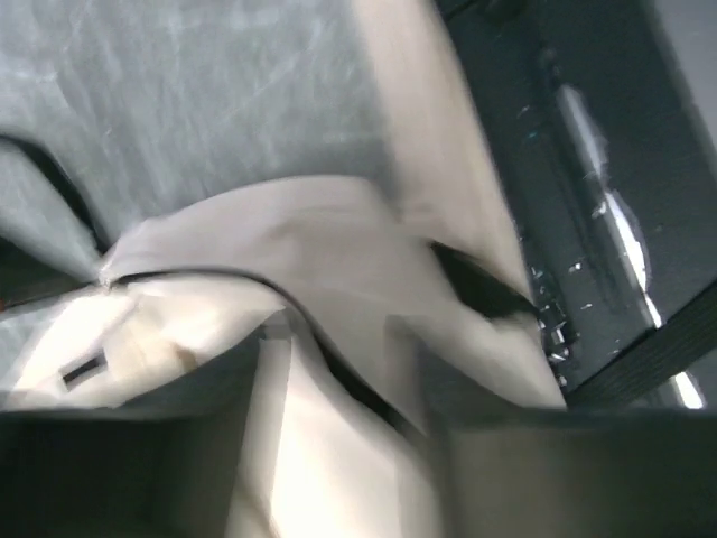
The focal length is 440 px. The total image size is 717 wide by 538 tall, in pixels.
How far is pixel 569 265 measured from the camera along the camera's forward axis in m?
0.26

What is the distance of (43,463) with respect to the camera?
3.7 centimetres

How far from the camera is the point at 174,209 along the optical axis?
0.38 meters

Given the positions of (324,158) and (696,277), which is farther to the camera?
(324,158)

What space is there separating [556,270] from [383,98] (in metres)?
0.16

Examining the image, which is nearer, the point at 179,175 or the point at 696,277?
the point at 696,277

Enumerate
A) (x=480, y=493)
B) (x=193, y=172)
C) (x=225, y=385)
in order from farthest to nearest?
(x=193, y=172), (x=225, y=385), (x=480, y=493)

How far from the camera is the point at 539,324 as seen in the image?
0.28 meters

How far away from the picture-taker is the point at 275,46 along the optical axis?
319 millimetres

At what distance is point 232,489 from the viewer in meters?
0.08

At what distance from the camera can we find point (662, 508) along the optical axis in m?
0.03

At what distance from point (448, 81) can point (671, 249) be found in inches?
6.38

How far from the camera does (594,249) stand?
257 mm

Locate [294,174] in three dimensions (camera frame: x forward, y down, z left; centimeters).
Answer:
(32.9, -7.3, 4.7)

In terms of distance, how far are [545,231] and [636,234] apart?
0.05m

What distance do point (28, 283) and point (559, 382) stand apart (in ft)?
1.00

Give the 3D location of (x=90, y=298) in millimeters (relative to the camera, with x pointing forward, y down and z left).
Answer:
(288, 18, 177)

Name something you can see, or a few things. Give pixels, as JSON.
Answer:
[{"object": "black strap", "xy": [482, 286]}]
